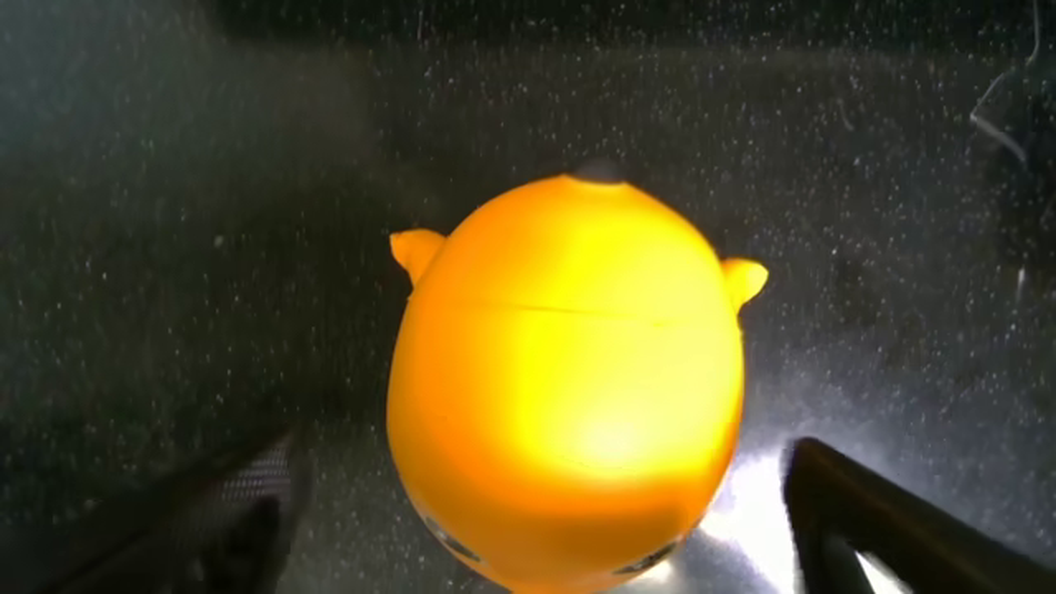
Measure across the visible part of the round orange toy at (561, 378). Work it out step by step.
True size ≈ 5.2 cm
Opposite edges: (392, 375), (742, 382)
Size in pixels = √((742 - 392)² + (382 - 375)²) = 350 px
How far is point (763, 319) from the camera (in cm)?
19.6
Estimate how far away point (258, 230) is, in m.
0.22
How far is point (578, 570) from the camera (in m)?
0.07
